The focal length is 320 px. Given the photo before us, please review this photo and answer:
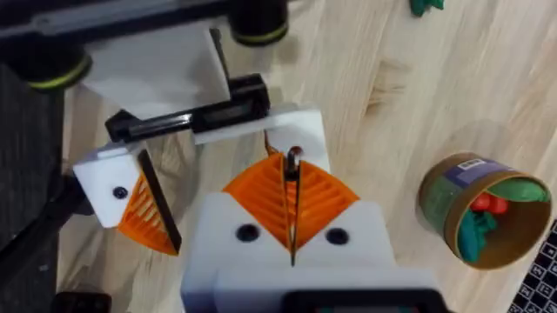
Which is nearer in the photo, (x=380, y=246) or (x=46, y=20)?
(x=46, y=20)

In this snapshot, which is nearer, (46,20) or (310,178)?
(46,20)

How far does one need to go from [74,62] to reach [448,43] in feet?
1.463

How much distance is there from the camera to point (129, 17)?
8.0cm

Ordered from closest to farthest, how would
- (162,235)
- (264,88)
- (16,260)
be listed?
(264,88)
(162,235)
(16,260)

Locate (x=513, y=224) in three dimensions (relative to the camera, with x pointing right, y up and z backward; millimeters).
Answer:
(329, -104, -453)

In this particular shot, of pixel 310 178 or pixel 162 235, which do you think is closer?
pixel 310 178

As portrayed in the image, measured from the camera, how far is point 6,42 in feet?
0.254

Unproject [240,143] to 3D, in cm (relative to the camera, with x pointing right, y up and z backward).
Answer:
(-5.4, 1.1, -40.8)

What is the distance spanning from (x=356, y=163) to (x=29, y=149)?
129.7cm

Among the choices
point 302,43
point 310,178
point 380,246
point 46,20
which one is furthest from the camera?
point 302,43

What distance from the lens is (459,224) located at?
388 millimetres

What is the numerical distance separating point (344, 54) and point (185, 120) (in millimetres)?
262

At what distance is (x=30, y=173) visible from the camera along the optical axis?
1.222 meters

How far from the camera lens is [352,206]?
155 millimetres

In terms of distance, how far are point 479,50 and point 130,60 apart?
0.460 metres

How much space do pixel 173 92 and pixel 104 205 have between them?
0.117 meters

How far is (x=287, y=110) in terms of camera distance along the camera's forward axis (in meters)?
0.212

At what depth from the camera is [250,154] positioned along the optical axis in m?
0.415

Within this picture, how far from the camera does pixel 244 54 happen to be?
376mm

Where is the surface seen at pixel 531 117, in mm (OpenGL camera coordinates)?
(377, 52, -481)

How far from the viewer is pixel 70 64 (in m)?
0.090
